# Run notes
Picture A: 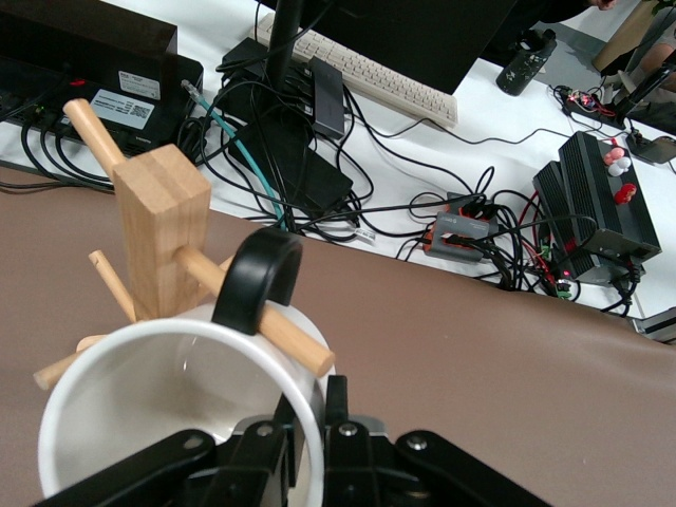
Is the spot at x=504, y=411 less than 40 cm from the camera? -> No.
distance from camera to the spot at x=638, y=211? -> 69.2 cm.
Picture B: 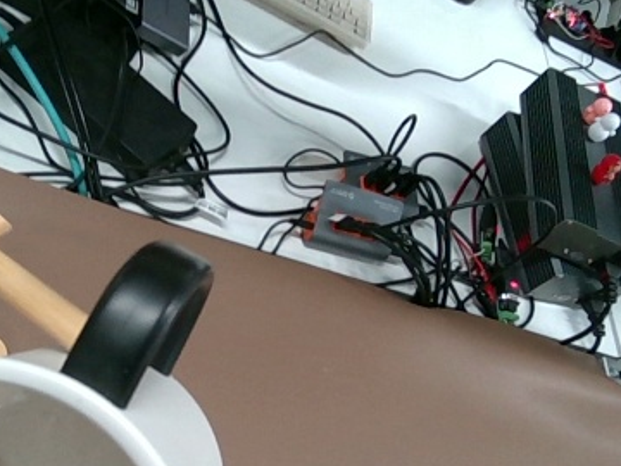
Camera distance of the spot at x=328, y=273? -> 67.6 cm.
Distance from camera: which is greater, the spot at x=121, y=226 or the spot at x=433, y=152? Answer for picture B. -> The spot at x=433, y=152.
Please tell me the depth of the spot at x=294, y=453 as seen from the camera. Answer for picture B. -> 55.1 cm.
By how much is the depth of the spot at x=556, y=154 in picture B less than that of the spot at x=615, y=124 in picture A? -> 30.8 cm.
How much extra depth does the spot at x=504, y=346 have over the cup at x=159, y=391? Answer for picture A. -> 40.0 cm.
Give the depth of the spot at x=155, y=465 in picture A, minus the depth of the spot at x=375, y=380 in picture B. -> -53.3 cm.
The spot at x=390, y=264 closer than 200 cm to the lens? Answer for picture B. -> Yes.
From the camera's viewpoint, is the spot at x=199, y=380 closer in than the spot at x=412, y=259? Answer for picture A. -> Yes.
